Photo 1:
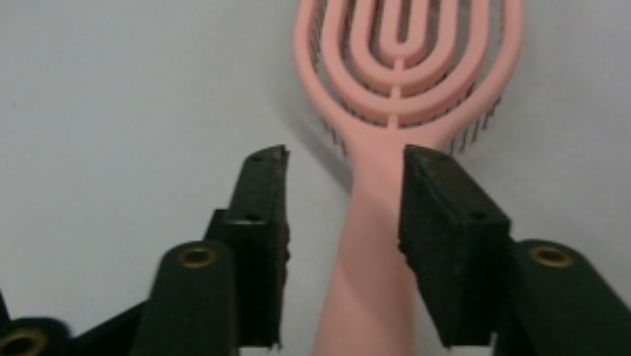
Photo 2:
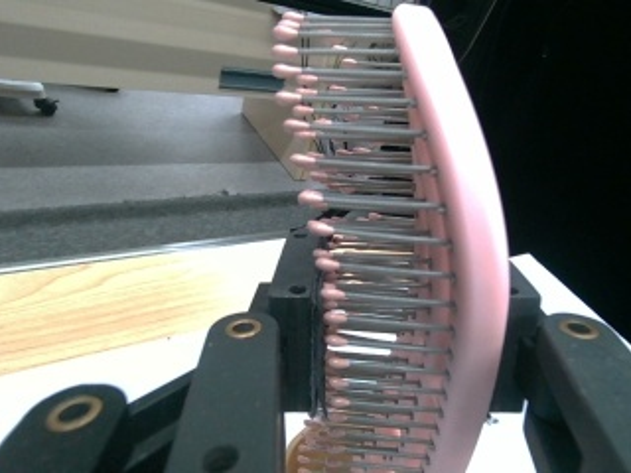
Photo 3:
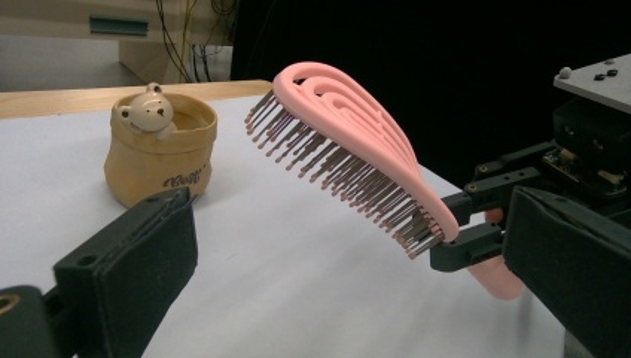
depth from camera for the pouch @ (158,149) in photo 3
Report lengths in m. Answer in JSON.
{"result_m": 0.24}
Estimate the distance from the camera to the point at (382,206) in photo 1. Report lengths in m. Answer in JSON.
{"result_m": 0.10}
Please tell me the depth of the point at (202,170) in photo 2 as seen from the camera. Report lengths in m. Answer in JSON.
{"result_m": 1.57}
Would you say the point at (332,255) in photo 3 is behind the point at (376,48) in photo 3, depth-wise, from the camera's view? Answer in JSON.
{"result": false}
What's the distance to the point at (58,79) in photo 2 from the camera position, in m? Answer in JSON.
{"result_m": 1.12}
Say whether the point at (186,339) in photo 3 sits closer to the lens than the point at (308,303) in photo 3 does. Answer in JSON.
{"result": true}
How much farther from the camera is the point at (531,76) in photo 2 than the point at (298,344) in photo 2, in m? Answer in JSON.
{"result_m": 1.15}
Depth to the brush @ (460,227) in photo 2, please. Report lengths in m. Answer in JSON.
{"result_m": 0.07}
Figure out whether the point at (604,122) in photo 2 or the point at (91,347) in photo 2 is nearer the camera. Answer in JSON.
{"result": "point at (91,347) in photo 2"}
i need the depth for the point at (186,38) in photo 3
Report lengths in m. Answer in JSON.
{"result_m": 1.52}
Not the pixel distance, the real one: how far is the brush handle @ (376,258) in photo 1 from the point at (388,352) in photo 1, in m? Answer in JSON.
{"result_m": 0.02}
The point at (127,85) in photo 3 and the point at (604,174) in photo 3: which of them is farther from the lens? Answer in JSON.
{"result": "point at (127,85) in photo 3"}
